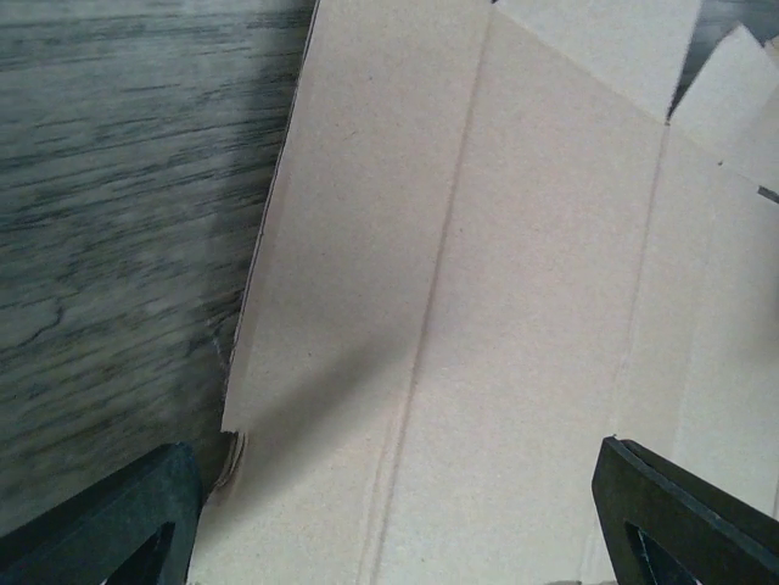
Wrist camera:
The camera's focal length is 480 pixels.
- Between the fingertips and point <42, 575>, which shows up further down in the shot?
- Point <42, 575>.
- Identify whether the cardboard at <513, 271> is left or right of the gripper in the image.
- Right.
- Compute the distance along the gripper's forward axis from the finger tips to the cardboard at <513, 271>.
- About 63 millimetres.
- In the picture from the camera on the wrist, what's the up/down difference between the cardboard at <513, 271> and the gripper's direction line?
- Up by 18 millimetres.
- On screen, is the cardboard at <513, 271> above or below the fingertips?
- Above.
